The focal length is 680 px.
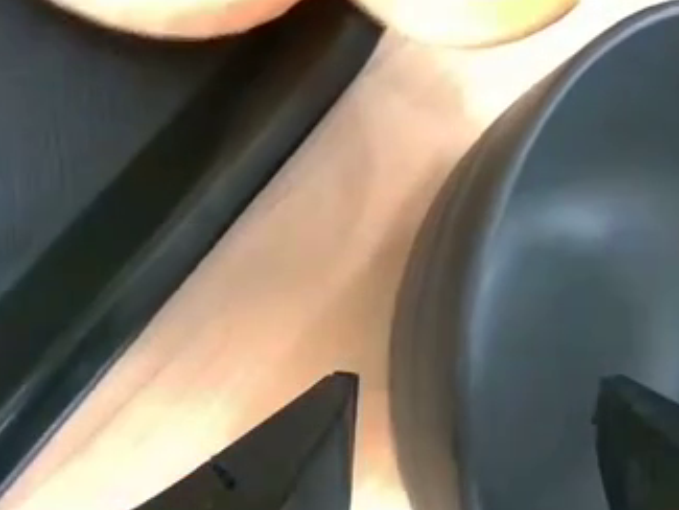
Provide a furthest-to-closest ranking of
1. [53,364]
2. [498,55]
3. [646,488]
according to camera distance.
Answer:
[498,55] → [53,364] → [646,488]

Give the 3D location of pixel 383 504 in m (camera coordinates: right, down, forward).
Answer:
(0.012, 0.067, 0.179)

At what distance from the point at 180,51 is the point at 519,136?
0.287ft

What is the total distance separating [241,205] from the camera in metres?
0.15

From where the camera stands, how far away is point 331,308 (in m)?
0.18

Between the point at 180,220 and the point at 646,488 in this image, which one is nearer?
the point at 646,488

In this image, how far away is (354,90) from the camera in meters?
0.18

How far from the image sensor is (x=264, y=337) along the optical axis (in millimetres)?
171

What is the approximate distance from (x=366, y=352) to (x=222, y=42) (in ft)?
0.28

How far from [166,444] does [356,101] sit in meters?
0.10

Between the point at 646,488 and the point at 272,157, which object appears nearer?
the point at 646,488

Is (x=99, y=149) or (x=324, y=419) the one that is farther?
(x=99, y=149)

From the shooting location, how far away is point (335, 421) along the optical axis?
8.9cm

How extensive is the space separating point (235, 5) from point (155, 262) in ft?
0.19

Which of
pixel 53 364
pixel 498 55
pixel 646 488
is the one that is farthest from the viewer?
pixel 498 55

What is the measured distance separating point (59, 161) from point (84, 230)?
0.051 feet

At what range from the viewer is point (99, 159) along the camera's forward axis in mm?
156

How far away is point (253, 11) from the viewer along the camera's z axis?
0.15 meters

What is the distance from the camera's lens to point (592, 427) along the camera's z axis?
0.18m

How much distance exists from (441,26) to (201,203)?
64 mm

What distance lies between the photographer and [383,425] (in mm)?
181

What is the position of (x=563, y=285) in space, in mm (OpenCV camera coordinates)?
(62, 8, 183)

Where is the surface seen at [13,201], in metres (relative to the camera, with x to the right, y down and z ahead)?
(-0.066, -0.011, 0.149)
